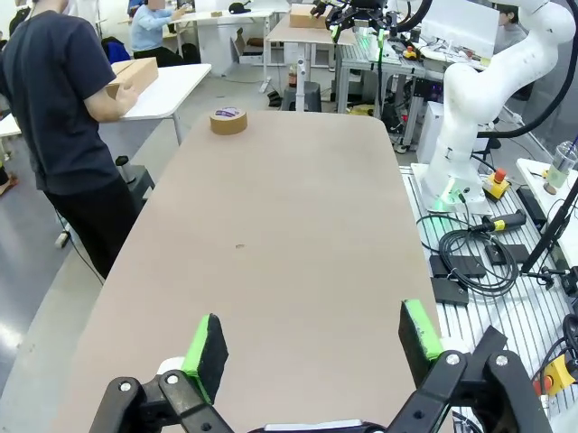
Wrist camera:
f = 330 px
the tape roll near (229, 119) camera depth - 88 centimetres
the tape roll near (229, 119) width across - 10 centimetres
the cardboard box near (302, 18) depth (from camera) - 215 centimetres
